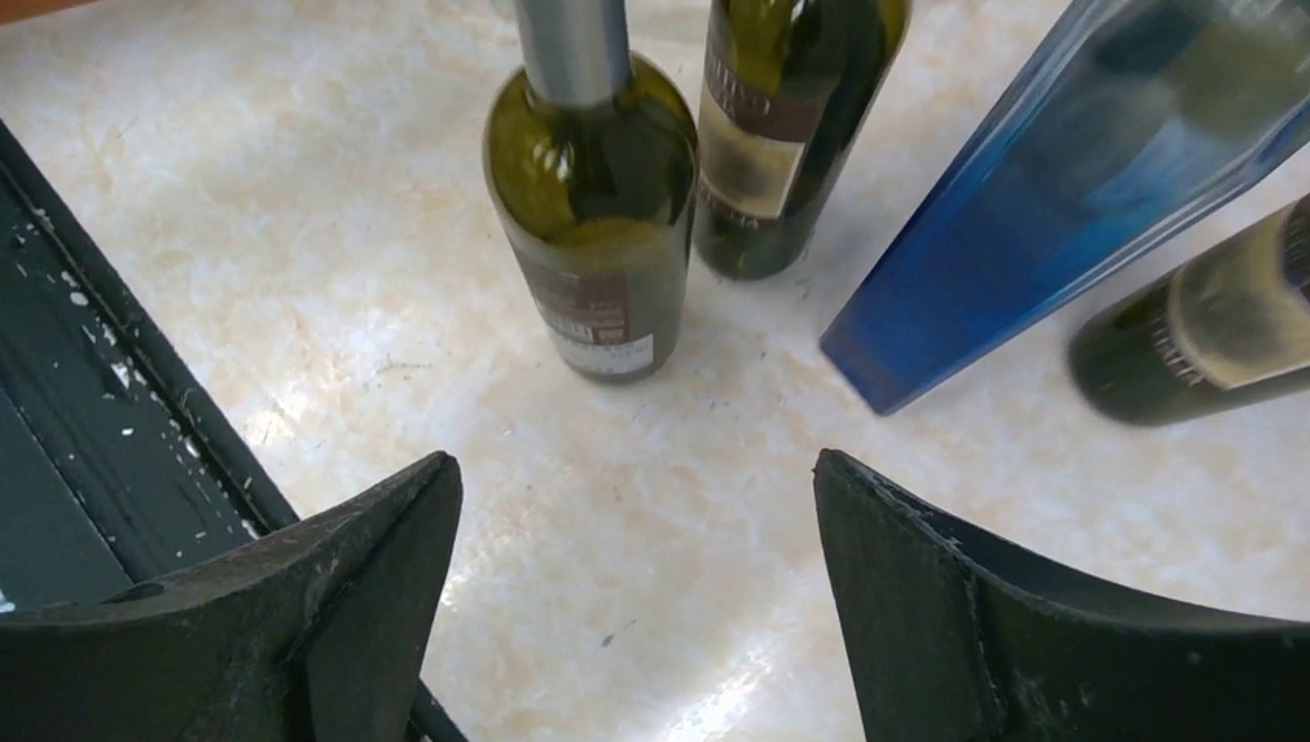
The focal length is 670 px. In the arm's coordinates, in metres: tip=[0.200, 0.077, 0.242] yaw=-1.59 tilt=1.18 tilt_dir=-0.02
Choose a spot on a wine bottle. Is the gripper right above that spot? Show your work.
Wine bottle: at (1193, 351)
Where the gripper would land: (632, 539)
Gap right in the picture ≈ 0.256 m
Gap up in the picture ≈ 0.079 m
Picture right, in the arm's axes = (cos(yaw), sin(yaw)) = (cos(-1.59), sin(-1.59)) = (-0.019, -1.000)
Picture up, in the arm's axes = (-sin(yaw), cos(yaw)) = (1.000, -0.019)
Move = gap right · picture right + gap up · picture up = 0.256 · (-0.019, -1.000) + 0.079 · (1.000, -0.019) = (0.074, -0.258) m
New position = tip + move = (0.200, 0.077) + (0.074, -0.258) = (0.274, -0.181) m
Distance to move = √(0.074² + (-0.258)²) = 0.268 m
Lined up (within 0.02 m)? 0.268 ≥ 0.02, so no
